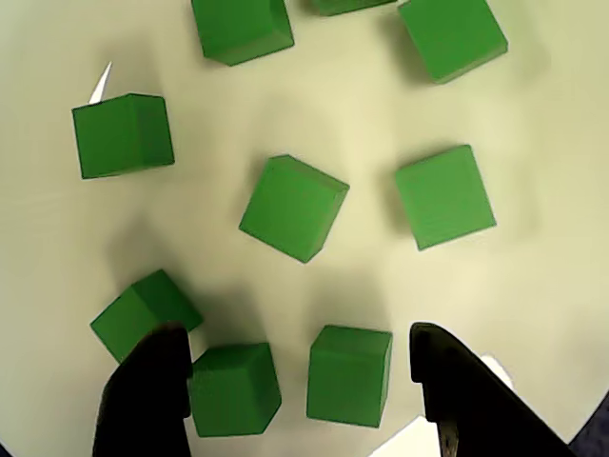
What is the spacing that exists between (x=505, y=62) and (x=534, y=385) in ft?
0.337

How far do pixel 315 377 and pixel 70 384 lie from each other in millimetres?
118

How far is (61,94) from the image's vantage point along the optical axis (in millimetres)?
173

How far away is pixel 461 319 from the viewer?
155 mm

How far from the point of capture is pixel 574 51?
0.141 meters

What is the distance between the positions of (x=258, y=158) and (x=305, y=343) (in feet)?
0.198

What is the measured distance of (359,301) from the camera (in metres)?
0.160

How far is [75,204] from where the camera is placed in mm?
175

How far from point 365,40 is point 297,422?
0.417ft

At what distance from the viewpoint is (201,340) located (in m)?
0.171

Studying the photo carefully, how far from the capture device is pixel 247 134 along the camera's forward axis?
0.529 feet

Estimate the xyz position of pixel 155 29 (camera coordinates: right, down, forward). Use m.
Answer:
(-0.067, -0.070, 0.163)

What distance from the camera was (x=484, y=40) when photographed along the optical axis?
0.415 ft

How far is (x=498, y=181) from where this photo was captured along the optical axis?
0.490ft

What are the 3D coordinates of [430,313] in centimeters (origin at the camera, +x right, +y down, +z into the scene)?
(2.7, 2.7, 15.7)

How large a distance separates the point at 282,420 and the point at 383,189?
0.280ft

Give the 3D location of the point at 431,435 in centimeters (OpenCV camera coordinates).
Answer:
(3.0, 7.0, 16.0)
